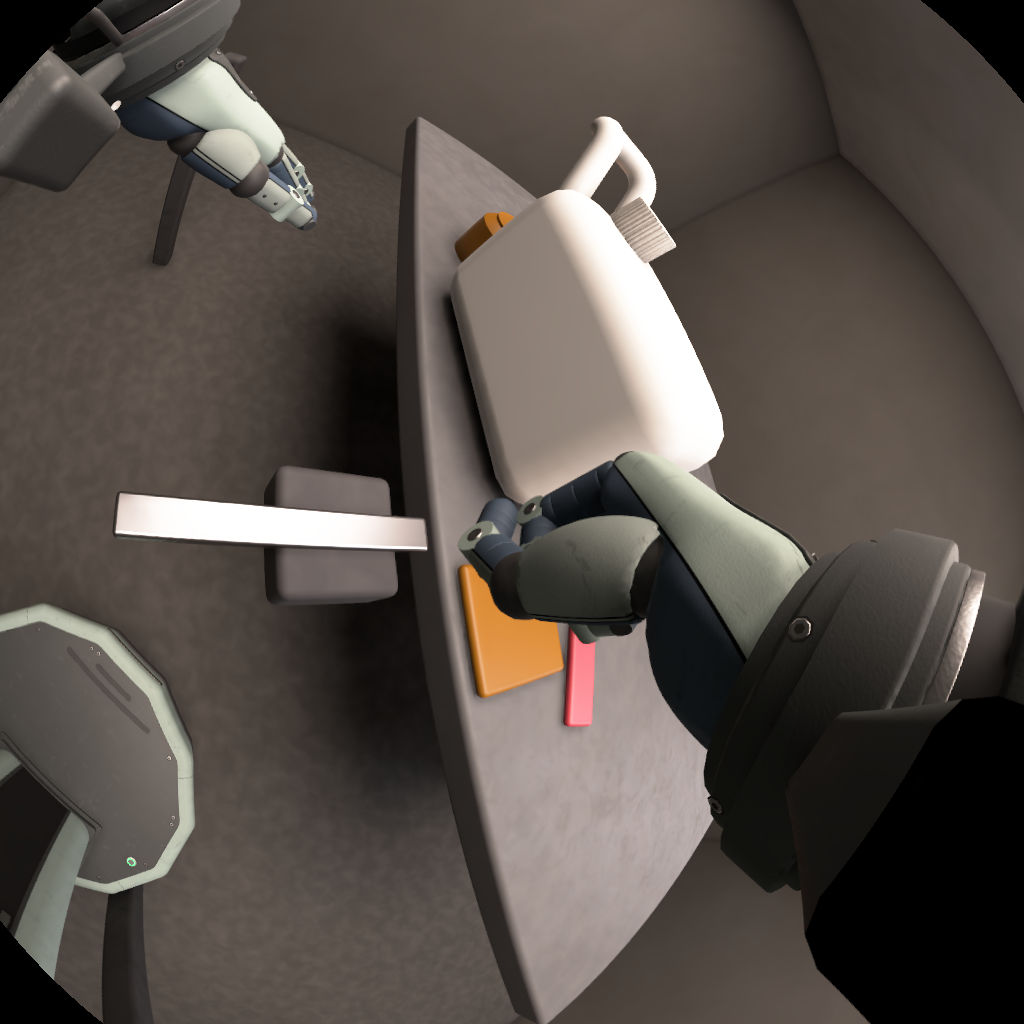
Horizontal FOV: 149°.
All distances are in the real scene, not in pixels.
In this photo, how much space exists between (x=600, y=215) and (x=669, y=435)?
0.27 metres

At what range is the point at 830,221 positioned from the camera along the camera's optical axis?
1503 mm

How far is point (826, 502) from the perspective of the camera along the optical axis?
1.69m

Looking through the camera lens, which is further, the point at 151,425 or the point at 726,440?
the point at 726,440

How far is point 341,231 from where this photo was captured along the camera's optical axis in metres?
1.30

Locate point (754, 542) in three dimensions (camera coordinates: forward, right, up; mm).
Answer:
(62, 44, -5)

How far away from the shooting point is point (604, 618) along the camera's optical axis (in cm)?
8.3

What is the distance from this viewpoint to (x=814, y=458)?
1.75 metres

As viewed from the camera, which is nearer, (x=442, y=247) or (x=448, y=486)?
(x=448, y=486)

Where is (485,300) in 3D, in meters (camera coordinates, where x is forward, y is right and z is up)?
(0.410, -0.031, 0.243)

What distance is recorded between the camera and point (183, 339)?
76.6 centimetres

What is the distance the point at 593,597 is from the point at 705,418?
32.0cm

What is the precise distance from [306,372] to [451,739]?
1.14 metres

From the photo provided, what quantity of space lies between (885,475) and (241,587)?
9.060ft

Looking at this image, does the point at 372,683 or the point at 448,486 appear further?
the point at 372,683

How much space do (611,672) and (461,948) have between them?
1.31 m

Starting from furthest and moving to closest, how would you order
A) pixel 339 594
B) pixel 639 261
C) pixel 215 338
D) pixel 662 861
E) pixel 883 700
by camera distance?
pixel 215 338
pixel 662 861
pixel 639 261
pixel 339 594
pixel 883 700

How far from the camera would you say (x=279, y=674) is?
2.570ft

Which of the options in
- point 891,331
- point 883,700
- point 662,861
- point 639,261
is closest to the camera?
point 883,700

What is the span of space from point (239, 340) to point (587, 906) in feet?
4.92

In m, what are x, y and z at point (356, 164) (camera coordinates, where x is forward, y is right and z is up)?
(1.477, -0.869, 1.942)

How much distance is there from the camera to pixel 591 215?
33.4 cm

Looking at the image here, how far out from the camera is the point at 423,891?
2.550 feet
